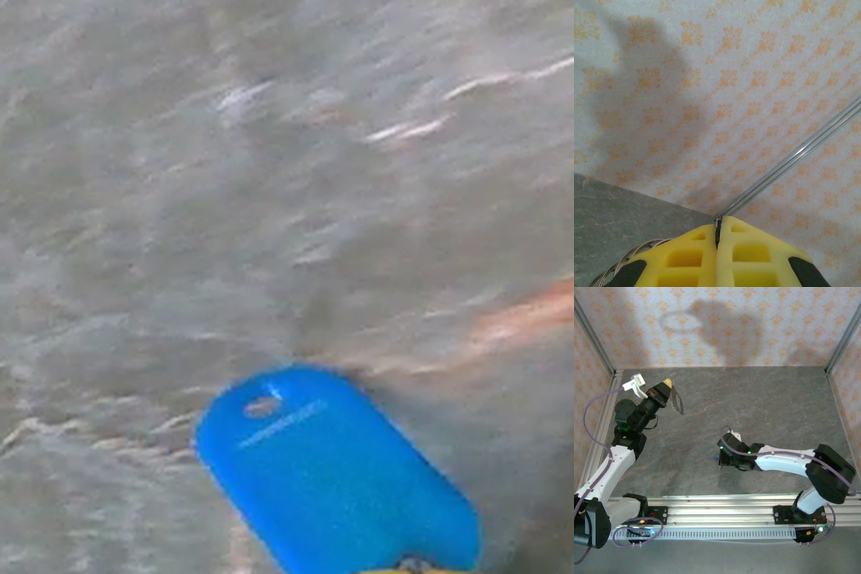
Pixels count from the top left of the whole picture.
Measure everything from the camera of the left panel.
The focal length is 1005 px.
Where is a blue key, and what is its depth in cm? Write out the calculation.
Position in the image: (336, 473)
Edge pixels: (272, 553), (398, 432)
Span in the image = sqrt((398 - 272)^2 + (553 - 432)^2) = 175 px
Physical span: about 2.2 cm
Depth = focal length * physical span / span in the image = 1005 * 2.2 / 175 = 12.6 cm
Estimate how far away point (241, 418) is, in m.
0.133
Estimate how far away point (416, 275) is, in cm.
13.6
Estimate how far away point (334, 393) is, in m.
0.134
